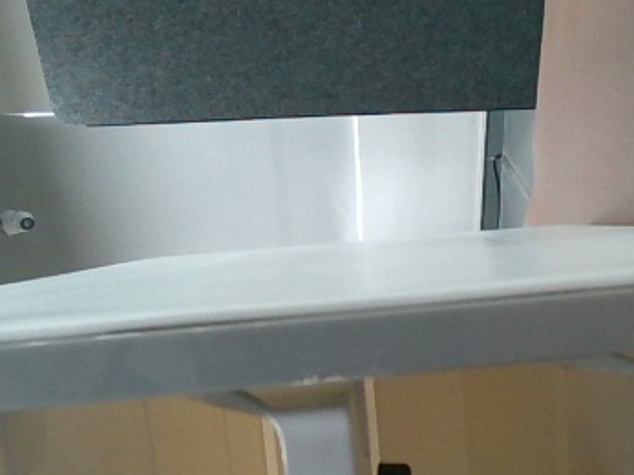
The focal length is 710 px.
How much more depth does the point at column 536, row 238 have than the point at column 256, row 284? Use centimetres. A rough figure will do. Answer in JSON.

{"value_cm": 12}

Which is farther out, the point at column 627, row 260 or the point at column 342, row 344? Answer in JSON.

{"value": "point at column 627, row 260"}

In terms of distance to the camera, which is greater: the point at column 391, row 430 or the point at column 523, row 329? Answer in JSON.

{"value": "point at column 391, row 430"}

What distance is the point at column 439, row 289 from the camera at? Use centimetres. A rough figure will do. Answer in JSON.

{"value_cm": 12}

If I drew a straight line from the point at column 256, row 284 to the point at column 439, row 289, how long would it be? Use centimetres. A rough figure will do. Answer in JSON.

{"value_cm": 7}

